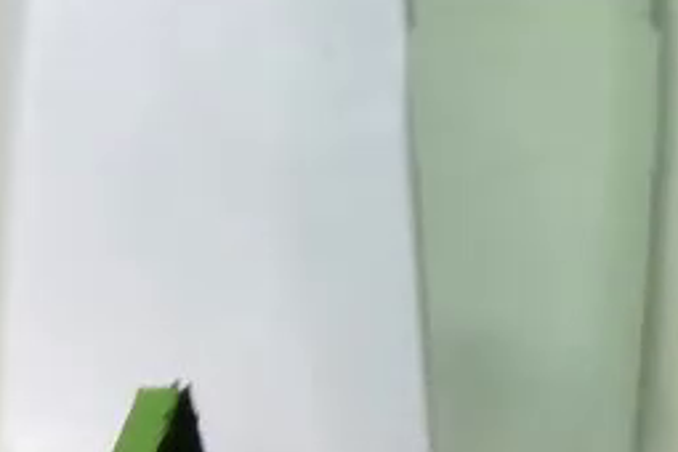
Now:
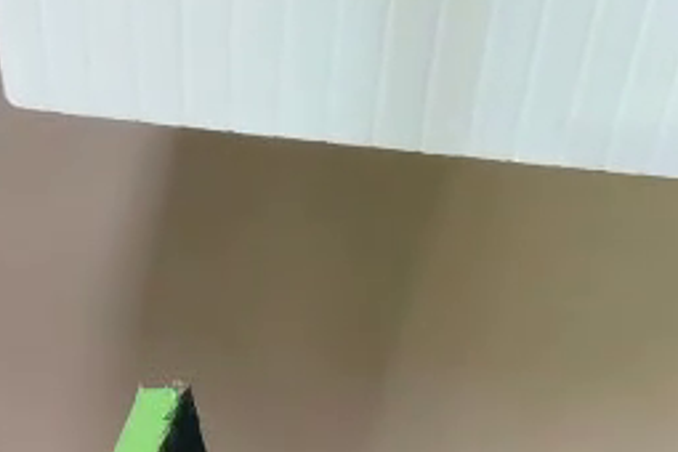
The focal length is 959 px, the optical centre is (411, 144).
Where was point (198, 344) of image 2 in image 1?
out of view
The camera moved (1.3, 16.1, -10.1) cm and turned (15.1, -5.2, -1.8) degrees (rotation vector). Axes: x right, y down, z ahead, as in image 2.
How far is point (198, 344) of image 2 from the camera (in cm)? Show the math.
Match in image 1: out of view, so can't triangulate
Depth ≈ 43.8 cm
